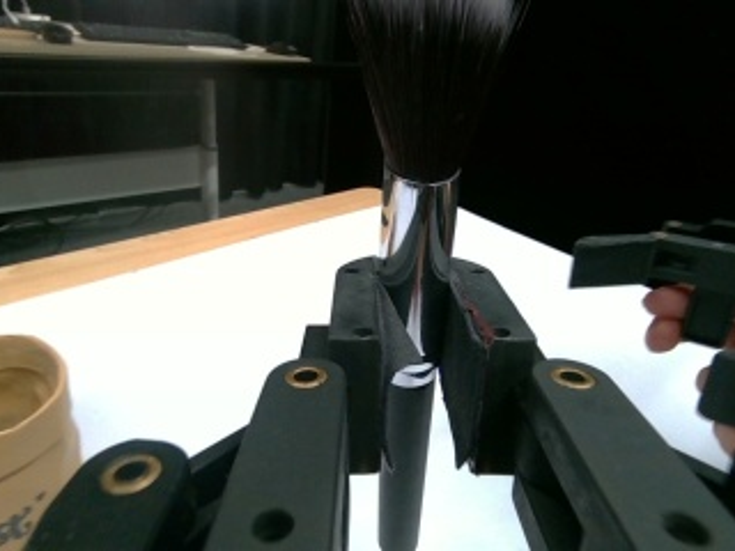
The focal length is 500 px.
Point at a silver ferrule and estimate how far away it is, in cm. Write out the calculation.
Location: (419, 203)
Opposite edges: (381, 264), (450, 268)
Size in pixels = √((450 − 381)² + (268 − 264)²) = 69 px
Actual size ≈ 1.3 cm
Depth = focal length × actual size ÷ size in pixels = 500 × 1.3 ÷ 69 = 9.4 cm
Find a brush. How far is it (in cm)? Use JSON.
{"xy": [430, 42], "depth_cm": 7.0}
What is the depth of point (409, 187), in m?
0.086
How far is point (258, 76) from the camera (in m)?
1.300
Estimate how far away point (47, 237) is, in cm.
188.4
